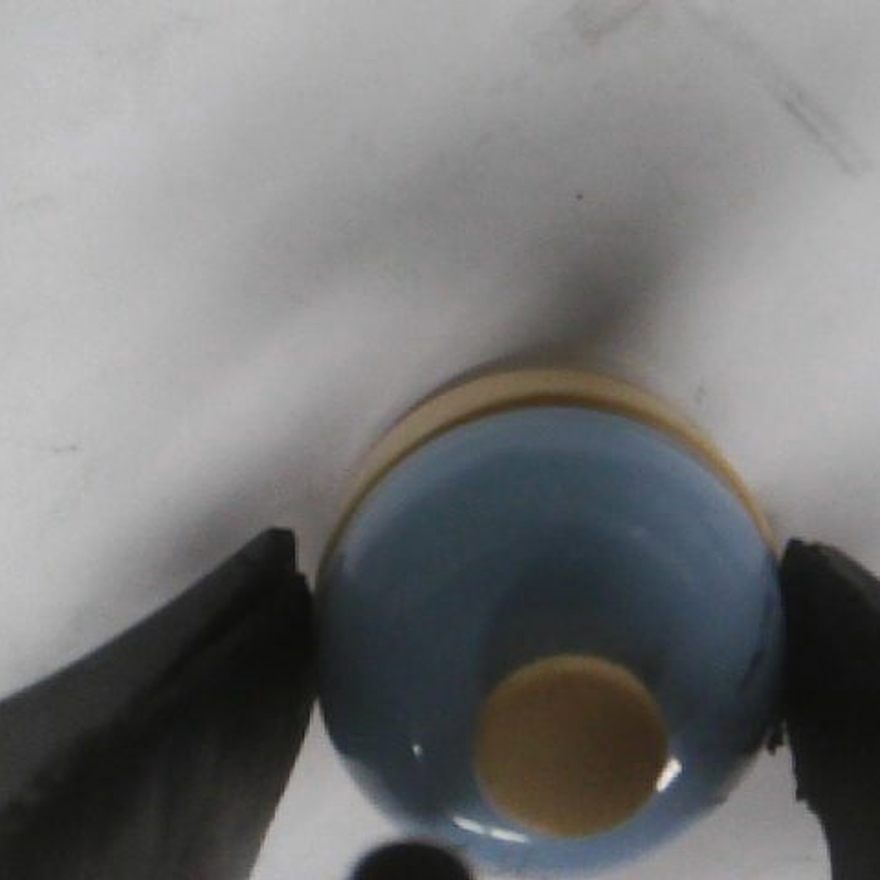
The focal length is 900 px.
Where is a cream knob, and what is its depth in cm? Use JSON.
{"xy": [569, 741], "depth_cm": 9.3}
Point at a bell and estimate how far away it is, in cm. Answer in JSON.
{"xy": [517, 532], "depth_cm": 9.8}
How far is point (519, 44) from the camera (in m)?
0.132
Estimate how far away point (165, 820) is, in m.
0.079
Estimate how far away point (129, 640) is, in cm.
8.6
